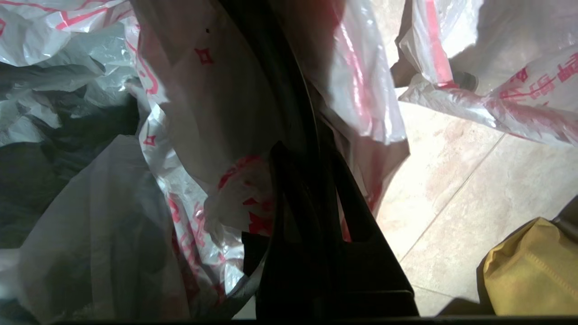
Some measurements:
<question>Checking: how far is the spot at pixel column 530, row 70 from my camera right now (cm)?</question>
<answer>I'd say 29.0 centimetres.</answer>
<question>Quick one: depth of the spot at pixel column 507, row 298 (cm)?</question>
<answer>50.8 centimetres.</answer>
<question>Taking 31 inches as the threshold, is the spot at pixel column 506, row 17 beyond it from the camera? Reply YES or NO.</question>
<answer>NO</answer>
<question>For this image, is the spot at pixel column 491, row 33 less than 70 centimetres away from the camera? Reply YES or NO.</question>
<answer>YES</answer>
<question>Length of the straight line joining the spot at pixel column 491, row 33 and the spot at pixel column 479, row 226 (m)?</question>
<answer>About 0.334 metres, straight-line.</answer>
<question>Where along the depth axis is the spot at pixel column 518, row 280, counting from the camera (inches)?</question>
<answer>That's 19.6 inches.</answer>
